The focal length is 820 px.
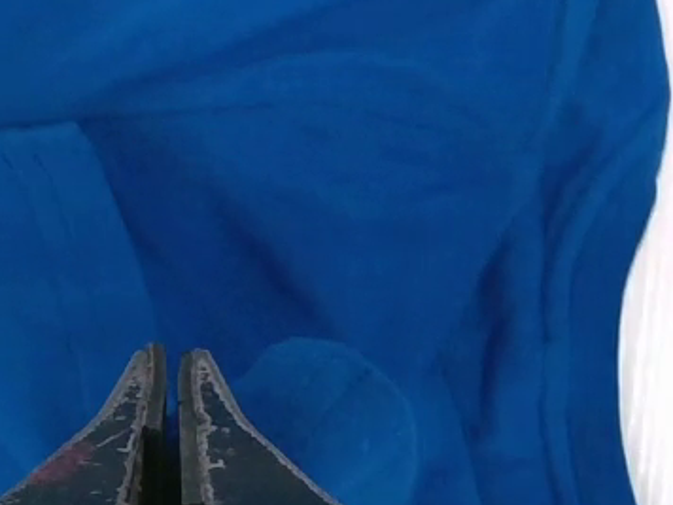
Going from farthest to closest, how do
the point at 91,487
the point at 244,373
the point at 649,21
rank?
the point at 649,21 → the point at 244,373 → the point at 91,487

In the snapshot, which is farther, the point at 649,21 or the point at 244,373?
the point at 649,21

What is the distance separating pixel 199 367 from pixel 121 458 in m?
0.038

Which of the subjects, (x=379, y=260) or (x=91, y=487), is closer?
(x=91, y=487)

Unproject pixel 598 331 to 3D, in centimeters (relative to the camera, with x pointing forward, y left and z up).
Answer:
(28.0, -8.2, -2.6)

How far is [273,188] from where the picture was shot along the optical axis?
0.264m

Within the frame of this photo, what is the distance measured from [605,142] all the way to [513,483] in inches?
4.46

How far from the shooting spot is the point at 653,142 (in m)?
0.280

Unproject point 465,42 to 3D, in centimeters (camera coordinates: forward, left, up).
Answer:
(27.1, -4.0, 6.7)

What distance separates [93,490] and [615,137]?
235 millimetres

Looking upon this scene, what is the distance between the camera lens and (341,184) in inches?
10.52

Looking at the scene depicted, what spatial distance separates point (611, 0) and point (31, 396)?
0.222 meters

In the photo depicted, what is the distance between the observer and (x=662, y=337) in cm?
28.4

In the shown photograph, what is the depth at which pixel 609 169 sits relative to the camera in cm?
27.8

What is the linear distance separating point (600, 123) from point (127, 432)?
8.63 inches

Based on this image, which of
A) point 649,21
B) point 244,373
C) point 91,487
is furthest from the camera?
point 649,21

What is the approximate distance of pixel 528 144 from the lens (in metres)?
0.275

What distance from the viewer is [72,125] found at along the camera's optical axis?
25.2cm

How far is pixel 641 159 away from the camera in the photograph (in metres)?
0.279

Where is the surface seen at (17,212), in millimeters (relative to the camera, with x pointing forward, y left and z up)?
(246, 101, 13)

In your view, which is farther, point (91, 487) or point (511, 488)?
point (511, 488)

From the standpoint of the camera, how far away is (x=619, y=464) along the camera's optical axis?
0.281 metres
